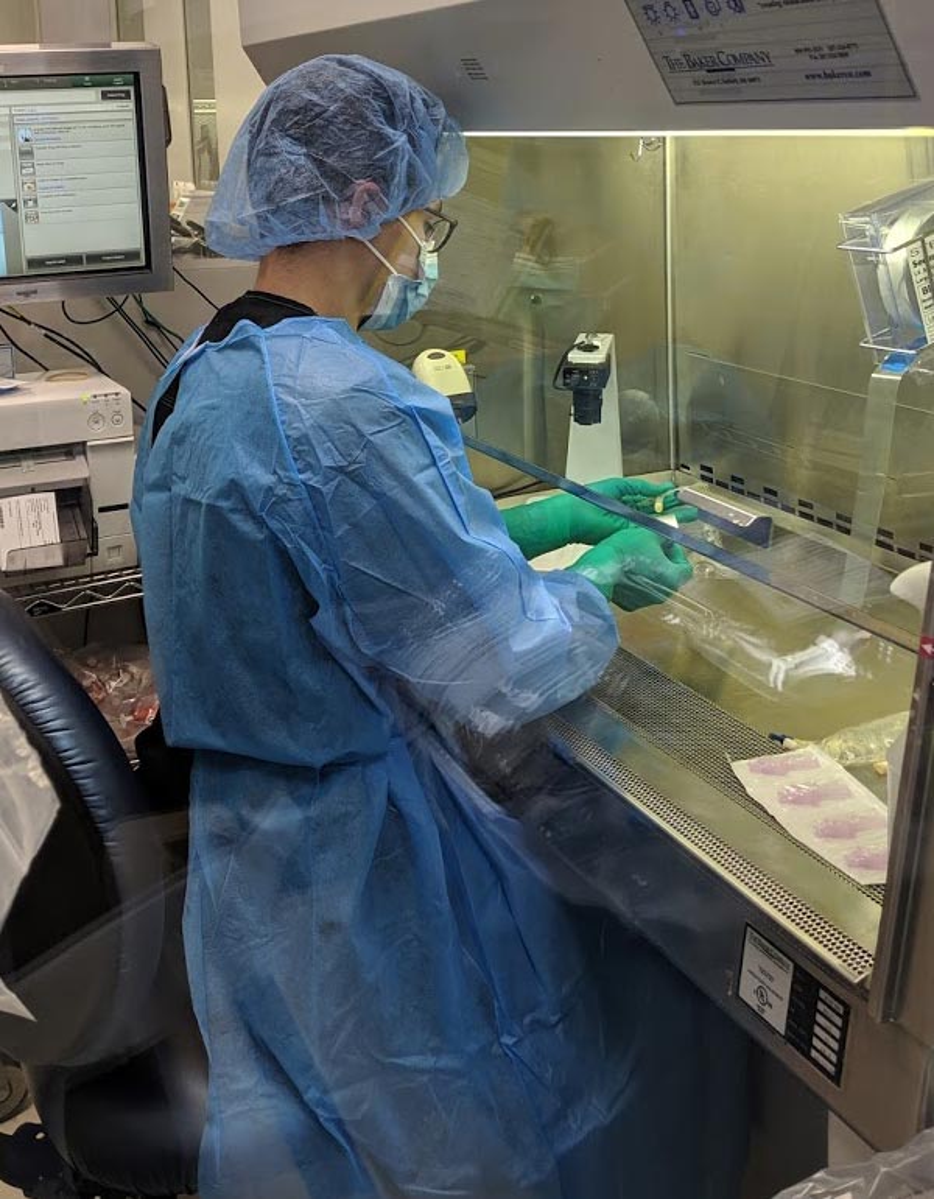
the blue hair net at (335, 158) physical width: 27 centimeters.
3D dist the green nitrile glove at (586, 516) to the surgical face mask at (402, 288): 36 centimeters.
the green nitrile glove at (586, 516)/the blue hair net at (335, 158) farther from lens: The green nitrile glove.
